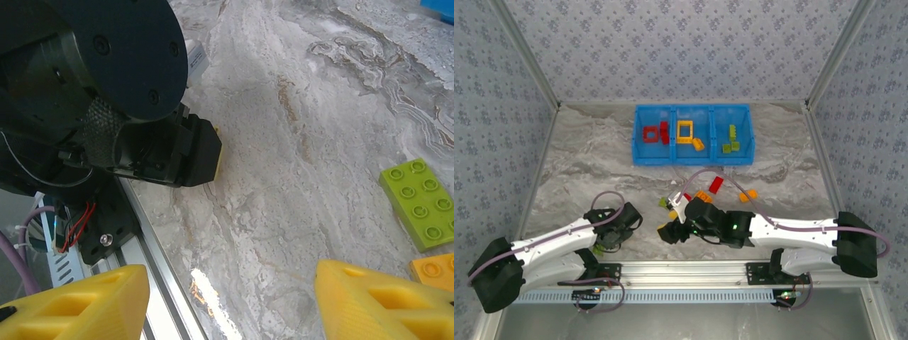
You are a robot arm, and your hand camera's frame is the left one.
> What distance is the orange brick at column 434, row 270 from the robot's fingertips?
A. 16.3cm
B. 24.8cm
A
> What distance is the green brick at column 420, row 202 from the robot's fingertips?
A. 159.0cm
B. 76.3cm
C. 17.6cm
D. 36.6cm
C
